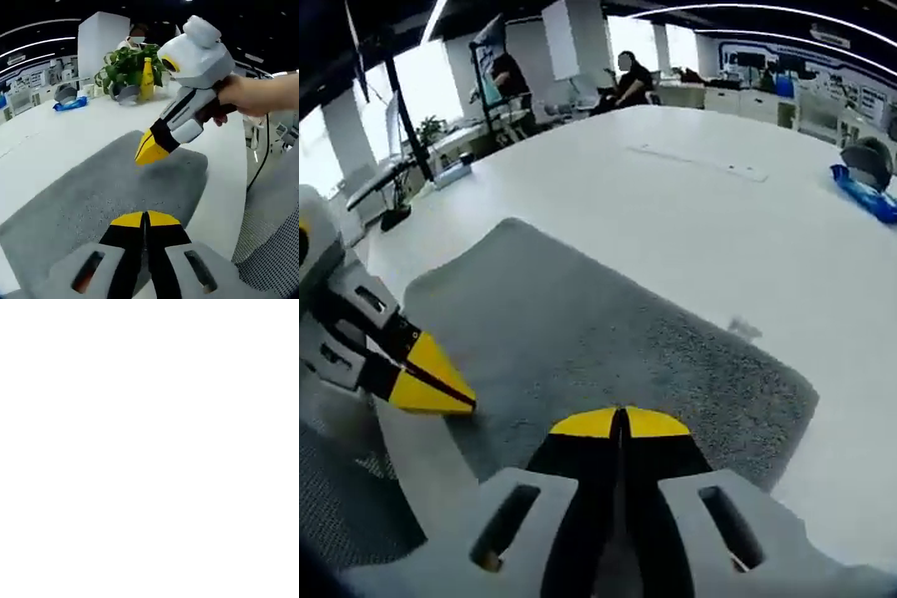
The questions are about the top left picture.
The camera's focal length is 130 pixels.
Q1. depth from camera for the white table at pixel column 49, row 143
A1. Around 0.280 metres.

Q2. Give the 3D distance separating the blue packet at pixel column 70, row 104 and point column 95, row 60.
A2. Around 2.833 metres.

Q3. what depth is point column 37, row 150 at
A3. Around 0.252 metres.

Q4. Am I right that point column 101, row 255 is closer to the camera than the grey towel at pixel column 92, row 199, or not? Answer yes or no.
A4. Yes.

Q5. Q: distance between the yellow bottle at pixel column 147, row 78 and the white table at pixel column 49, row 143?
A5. Around 0.466 metres.

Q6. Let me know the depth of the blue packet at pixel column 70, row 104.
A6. Around 0.498 metres.

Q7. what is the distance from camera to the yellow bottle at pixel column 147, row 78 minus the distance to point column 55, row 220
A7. Around 0.399 metres.

